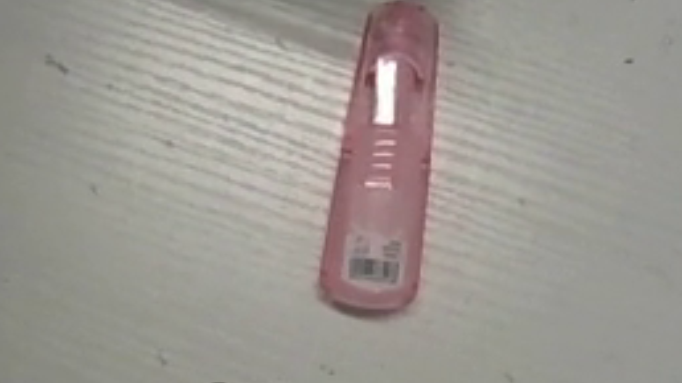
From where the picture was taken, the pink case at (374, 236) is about 27.8 cm away.
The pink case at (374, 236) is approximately 2.4 cm in width.
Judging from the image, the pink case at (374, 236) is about 8.5 cm long.
